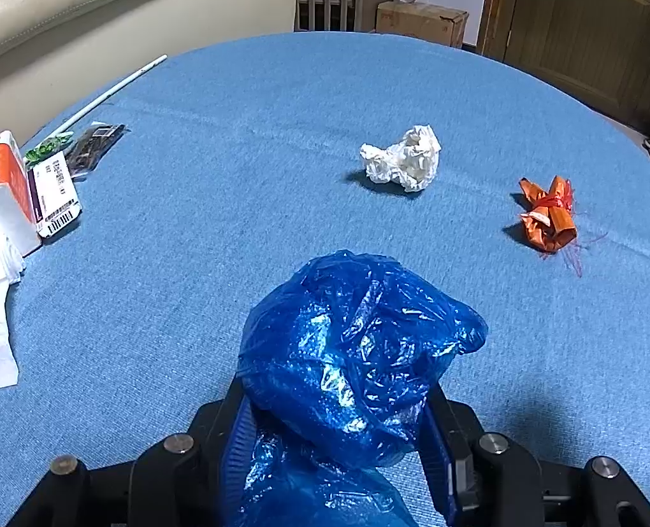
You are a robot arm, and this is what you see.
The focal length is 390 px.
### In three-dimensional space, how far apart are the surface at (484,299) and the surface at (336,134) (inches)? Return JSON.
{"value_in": 8.5}

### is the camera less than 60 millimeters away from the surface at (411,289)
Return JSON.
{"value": false}

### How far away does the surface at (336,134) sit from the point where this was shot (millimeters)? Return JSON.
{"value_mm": 363}

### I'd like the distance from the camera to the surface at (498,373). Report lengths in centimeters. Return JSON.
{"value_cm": 19.9}

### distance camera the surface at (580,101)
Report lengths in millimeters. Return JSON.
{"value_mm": 2005}

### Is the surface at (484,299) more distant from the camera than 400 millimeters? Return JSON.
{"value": false}

